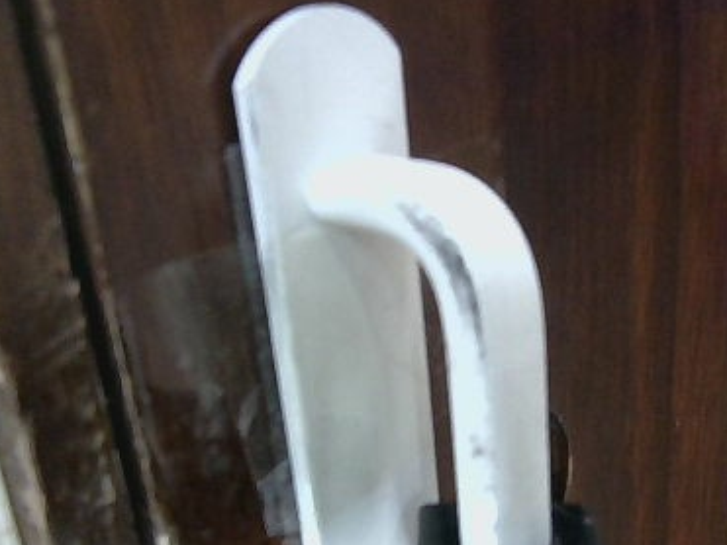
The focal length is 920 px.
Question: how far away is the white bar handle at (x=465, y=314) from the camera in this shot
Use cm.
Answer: Its depth is about 11.8cm.

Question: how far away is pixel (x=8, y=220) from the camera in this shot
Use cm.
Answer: Its depth is about 11.2cm.

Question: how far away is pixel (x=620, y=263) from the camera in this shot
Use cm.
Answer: Its depth is about 20.3cm.

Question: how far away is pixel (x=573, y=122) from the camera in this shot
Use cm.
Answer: Its depth is about 18.3cm.

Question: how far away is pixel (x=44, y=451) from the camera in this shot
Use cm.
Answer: Its depth is about 11.9cm.

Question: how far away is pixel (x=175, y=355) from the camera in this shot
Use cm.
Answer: Its depth is about 12.8cm.

